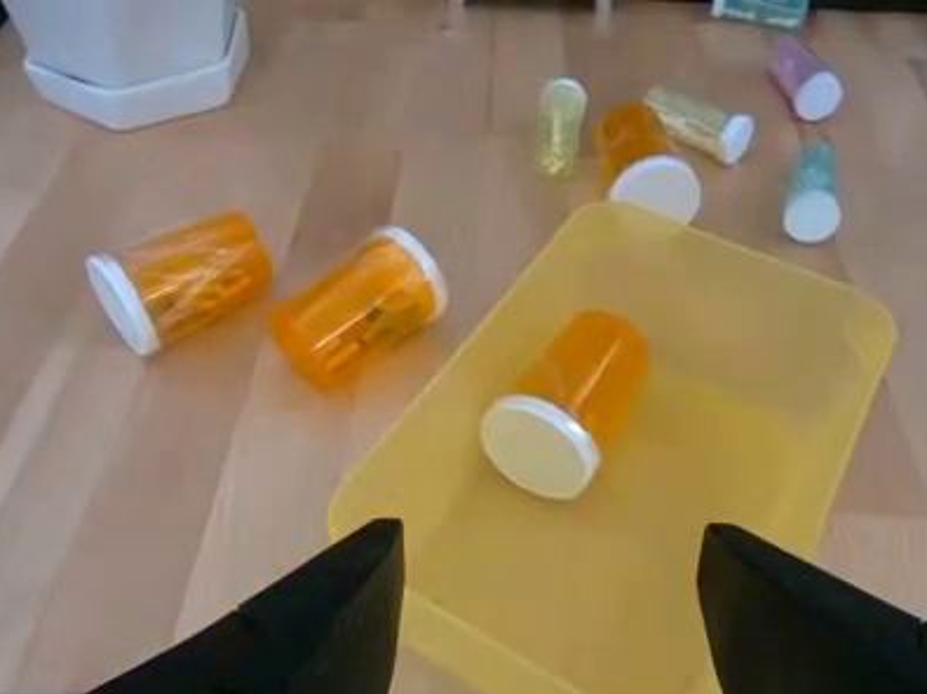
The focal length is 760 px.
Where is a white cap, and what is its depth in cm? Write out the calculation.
Position in the image: (538, 444)
Opposite edges: (488, 413), (590, 481)
Size in the image = sqrt((590 - 488)^2 + (481 - 413)^2) = 123 px
True size ≈ 4.5 cm
Depth = focal length * true size / size in the image = 760 * 4.5 / 123 = 27.8 cm
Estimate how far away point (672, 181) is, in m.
0.367
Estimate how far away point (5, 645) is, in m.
0.259
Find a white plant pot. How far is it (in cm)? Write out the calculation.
Position in the image: (132, 59)
Opposite edges: (26, 64), (242, 64)
Size in the image = 242 - 26 = 216 px
True size ≈ 12.2 cm
Depth = focal length * true size / size in the image = 760 * 12.2 / 216 = 42.9 cm
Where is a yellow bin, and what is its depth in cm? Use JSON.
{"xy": [555, 617], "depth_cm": 27.0}
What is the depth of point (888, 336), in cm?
26.8
